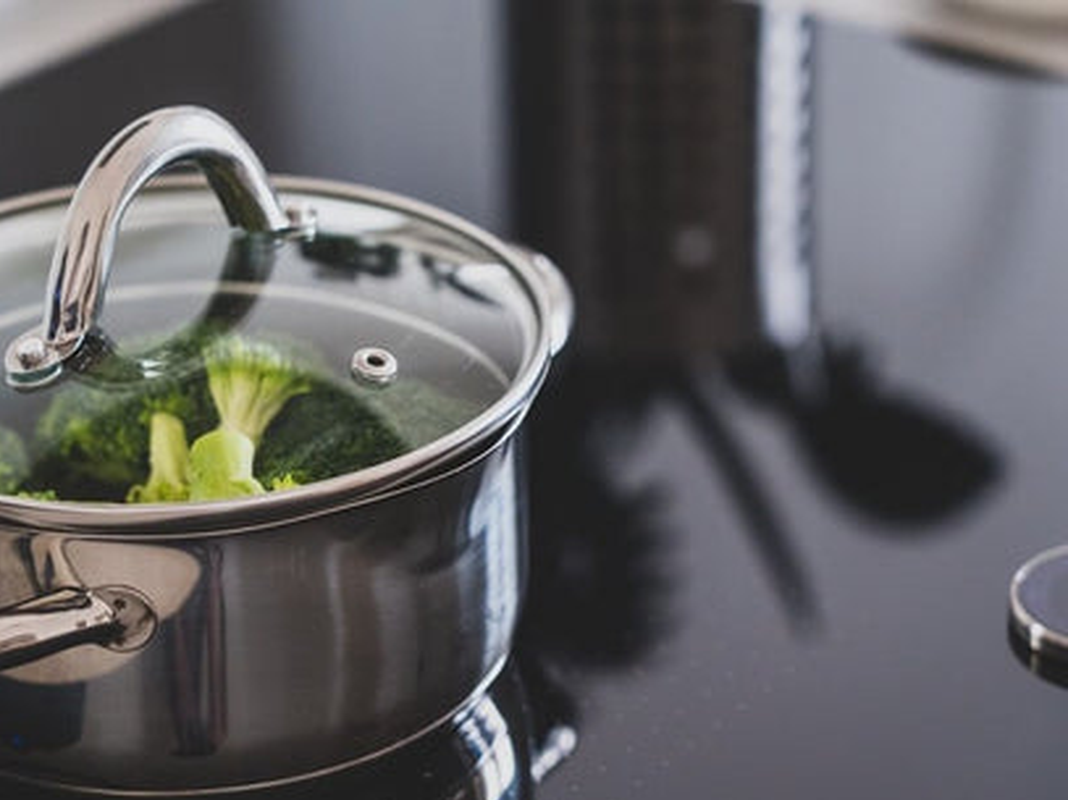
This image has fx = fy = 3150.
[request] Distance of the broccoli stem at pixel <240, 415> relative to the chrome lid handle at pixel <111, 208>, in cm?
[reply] 7.2 cm.
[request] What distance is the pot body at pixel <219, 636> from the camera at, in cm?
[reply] 84.5 cm.
